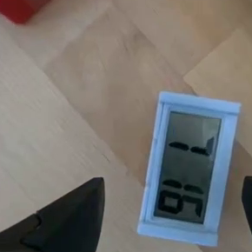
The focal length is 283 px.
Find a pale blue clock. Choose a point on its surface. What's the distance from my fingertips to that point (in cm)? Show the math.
Where the fingertips would meet: at (178, 189), depth: about 10.9 cm
Pale blue clock: at (189, 168), depth: about 12.2 cm
Forward = object depth - fingertip depth = 12.2 - 10.9 = 1.3 cm
Right of the fingertips: about 0.6 cm
Down from the fingertips: about -0.7 cm
Total distance = sqrt(forward^2 + right^2 + down^2) = sqrt(1.3^2 + 0.6^2 + (-0.7)^2) = 1.6 cm
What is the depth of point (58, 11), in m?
0.133
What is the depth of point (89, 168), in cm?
13.7
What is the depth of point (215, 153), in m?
0.121
